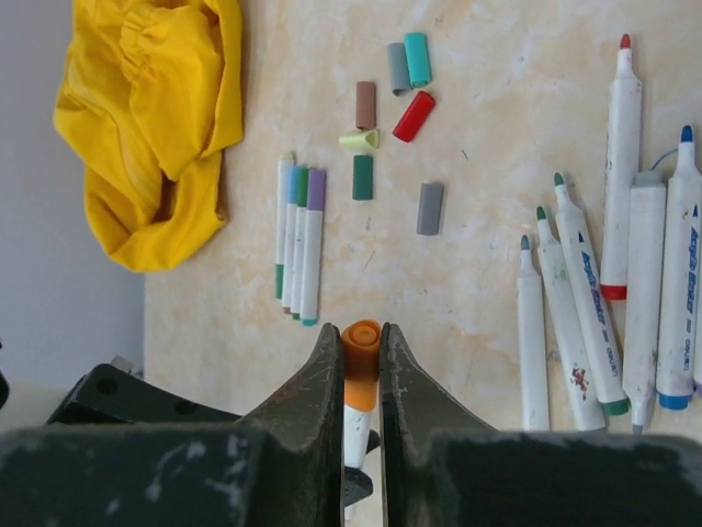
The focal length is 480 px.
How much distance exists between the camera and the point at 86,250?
0.727 metres

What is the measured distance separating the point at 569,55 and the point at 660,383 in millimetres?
151

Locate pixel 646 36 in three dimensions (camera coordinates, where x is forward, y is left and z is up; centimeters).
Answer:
(18.8, -12.3, 9.4)

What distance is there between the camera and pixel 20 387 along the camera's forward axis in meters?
0.204

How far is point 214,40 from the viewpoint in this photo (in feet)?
1.428

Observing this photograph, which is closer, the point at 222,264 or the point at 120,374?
the point at 120,374

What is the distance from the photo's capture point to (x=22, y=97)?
646 millimetres

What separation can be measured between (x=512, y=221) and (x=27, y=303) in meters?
0.709

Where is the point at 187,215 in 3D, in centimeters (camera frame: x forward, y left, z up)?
(53.9, 18.1, 5.3)

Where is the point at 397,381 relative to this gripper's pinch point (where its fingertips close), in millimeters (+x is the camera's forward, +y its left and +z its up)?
(-54, -4, -2)

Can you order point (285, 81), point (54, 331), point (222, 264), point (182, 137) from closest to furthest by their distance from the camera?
point (285, 81) → point (182, 137) → point (222, 264) → point (54, 331)

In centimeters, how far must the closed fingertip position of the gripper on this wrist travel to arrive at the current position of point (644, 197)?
12.6

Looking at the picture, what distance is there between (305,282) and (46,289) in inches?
20.50

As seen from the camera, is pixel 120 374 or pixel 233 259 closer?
pixel 120 374

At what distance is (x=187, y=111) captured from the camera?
472mm

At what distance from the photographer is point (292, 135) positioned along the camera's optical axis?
401mm

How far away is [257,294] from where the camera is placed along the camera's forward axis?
46.3 cm

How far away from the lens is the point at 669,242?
0.578 ft

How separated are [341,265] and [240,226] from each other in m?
0.167

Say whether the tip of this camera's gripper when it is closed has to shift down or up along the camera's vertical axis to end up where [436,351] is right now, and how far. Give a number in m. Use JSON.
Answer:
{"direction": "down", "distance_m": 0.033}

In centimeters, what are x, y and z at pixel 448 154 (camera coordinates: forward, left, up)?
(27.3, -5.7, 6.3)

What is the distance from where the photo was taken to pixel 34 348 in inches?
28.00

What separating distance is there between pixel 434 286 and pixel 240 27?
0.316 metres

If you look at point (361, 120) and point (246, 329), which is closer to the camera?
point (361, 120)

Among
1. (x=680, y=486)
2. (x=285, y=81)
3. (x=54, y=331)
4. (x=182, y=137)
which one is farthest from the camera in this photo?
(x=54, y=331)

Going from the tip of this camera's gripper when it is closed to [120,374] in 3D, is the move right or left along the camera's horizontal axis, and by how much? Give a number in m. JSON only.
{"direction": "left", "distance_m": 0.102}

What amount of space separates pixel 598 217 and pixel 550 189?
28mm
